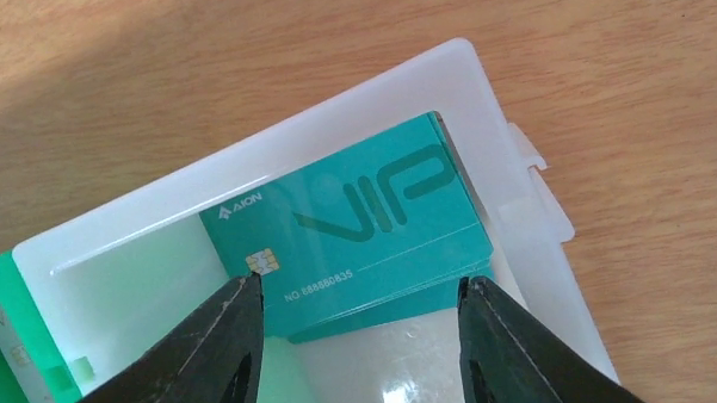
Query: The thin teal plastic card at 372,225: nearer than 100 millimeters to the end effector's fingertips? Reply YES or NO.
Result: YES
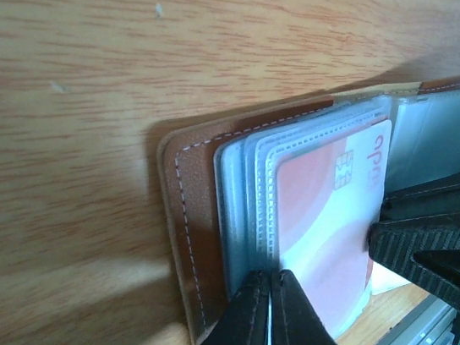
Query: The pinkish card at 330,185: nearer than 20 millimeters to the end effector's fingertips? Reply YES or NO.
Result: NO
